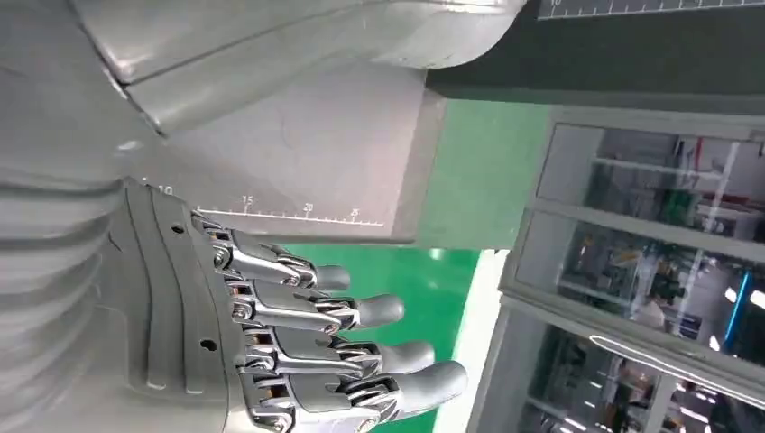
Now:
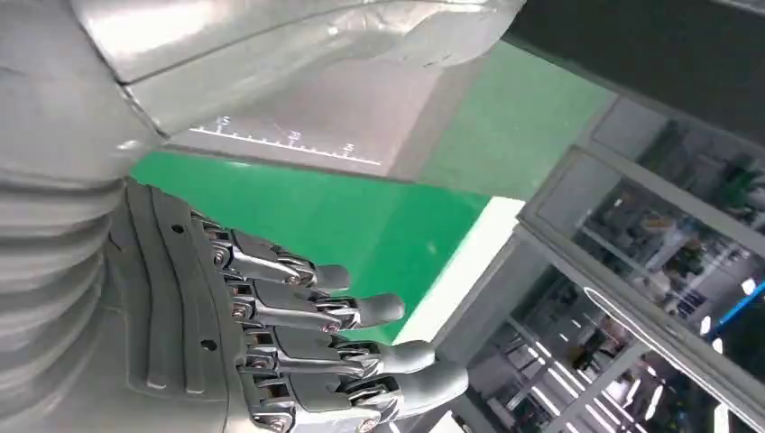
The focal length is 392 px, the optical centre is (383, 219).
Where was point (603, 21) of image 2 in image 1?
[532, 54]
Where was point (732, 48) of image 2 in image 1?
[633, 41]
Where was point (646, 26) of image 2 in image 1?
[565, 48]
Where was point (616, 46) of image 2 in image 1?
[549, 67]
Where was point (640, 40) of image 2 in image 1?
[565, 57]
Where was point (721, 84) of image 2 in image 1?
[638, 66]
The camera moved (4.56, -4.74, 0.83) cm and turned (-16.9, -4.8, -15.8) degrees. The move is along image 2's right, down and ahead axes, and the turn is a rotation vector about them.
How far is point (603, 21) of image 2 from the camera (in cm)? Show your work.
In image 1: (532, 54)
Lens distortion: small
With the camera's turn undone = (532, 54) rotated by (16.9, 4.8, 15.8) degrees = (669, -49)
Shift in y = -49 - 21 = -70 px
Pixels from centre = -49 - 219 = -268 px
Depth = (focal length * move down - pixels from centre * move ahead) / shift = (392 * (-4.74) - (-268) * 0.83) / (-70) = (-1858.08 - (-222.44)) / (-70) = -1635.64 / (-70) = 23.4 cm
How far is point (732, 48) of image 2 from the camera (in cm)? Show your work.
In image 1: (633, 41)
Lens distortion: small
With the camera's turn undone = (633, 41) rotated by (16.9, 4.8, 15.8) degrees = (803, -36)
Shift in y = -36 - 48 = -84 px
Pixels from centre = -36 - 219 = -255 px
Depth = (focal length * move down - pixels from centre * move ahead) / shift = (392 * (-4.74) - (-255) * 0.83) / (-84) = (-1858.08 - (-211.65)) / (-84) = -1646.43 / (-84) = 19.6 cm
